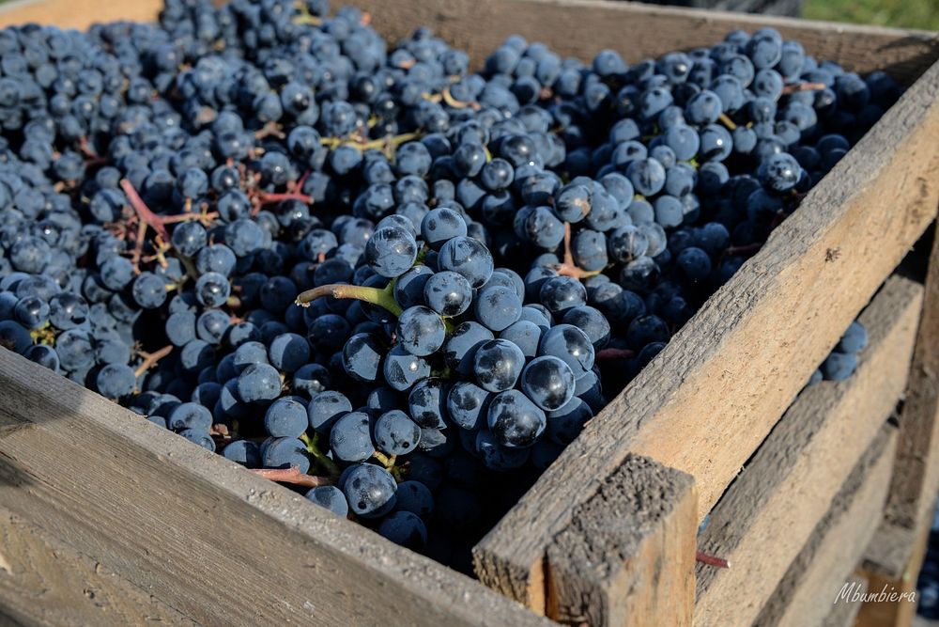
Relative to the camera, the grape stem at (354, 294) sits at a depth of 0.33m.
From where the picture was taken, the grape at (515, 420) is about 0.31m away.
